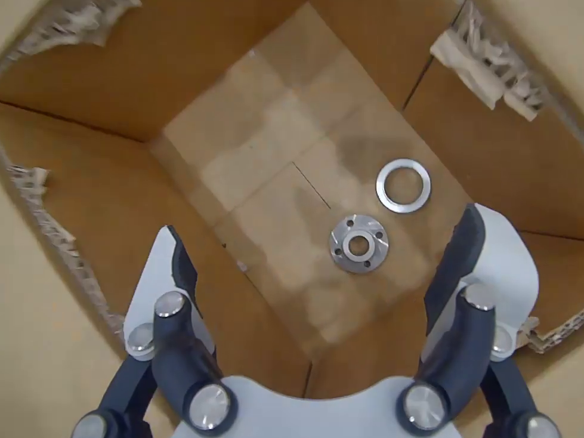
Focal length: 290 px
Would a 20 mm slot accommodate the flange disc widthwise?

no

